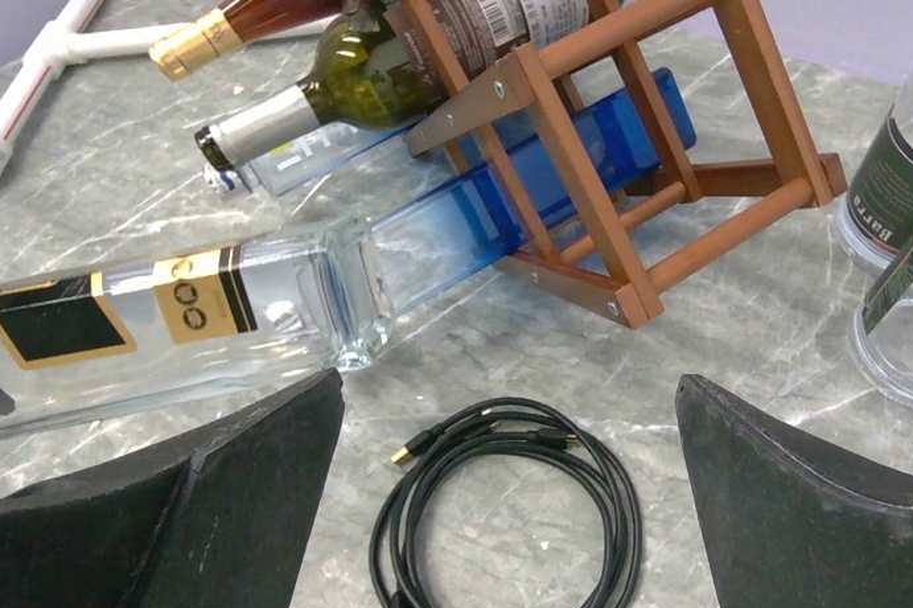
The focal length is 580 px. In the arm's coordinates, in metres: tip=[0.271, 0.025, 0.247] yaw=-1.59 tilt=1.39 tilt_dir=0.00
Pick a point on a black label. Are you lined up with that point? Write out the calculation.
Black label: pixel (901, 184)
Where the gripper would land if lowered straight down: (563, 537)
Offset right in the image ≈ 0.218 m
Offset up in the image ≈ 0.187 m
Image right, in the arm's axes = (cos(yaw), sin(yaw)) = (cos(-1.59), sin(-1.59)) = (-0.019, -1.000)
Image up, in the arm's axes = (-sin(yaw), cos(yaw)) = (1.000, -0.019)
Move = offset right · image right + offset up · image up = 0.218 · (-0.019, -1.000) + 0.187 · (1.000, -0.019) = (0.183, -0.222) m
Target = tip + move = (0.271, 0.025) + (0.183, -0.222) = (0.454, -0.197) m
Distance to move = √(0.183² + (-0.222)²) = 0.288 m
Lined up (within 0.02 m)? 0.288 ≥ 0.02, so no
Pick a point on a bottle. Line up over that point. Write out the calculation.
Bottle: pixel (371, 89)
Where the gripper would land if lowered straight down: (563, 537)
Offset right in the image ≈ -0.102 m
Offset up in the image ≈ 0.235 m
Image right, in the arm's axes = (cos(yaw), sin(yaw)) = (cos(-1.59), sin(-1.59)) = (-0.019, -1.000)
Image up, in the arm's axes = (-sin(yaw), cos(yaw)) = (1.000, -0.019)
Move = offset right · image right + offset up · image up = -0.102 · (-0.019, -1.000) + 0.235 · (1.000, -0.019) = (0.237, 0.098) m
Target = tip + move = (0.271, 0.025) + (0.237, 0.098) = (0.508, 0.123) m
Distance to move = √(0.237² + 0.098²) = 0.256 m
Lined up before the move (within 0.02 m)? 0.256 ≥ 0.02, so no
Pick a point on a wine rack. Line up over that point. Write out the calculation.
Wine rack: pixel (796, 179)
Where the gripper would land if lowered straight down: (563, 537)
Offset right in the image ≈ 0.125 m
Offset up in the image ≈ 0.137 m
Image right, in the arm's axes = (cos(yaw), sin(yaw)) = (cos(-1.59), sin(-1.59)) = (-0.019, -1.000)
Image up, in the arm's axes = (-sin(yaw), cos(yaw)) = (1.000, -0.019)
Move = offset right · image right + offset up · image up = 0.125 · (-0.019, -1.000) + 0.137 · (1.000, -0.019) = (0.135, -0.128) m
Target = tip + move = (0.271, 0.025) + (0.135, -0.128) = (0.406, -0.103) m
Distance to move = √(0.135² + (-0.128)²) = 0.186 m
Lined up before the move (within 0.02 m)? 0.186 ≥ 0.02, so no
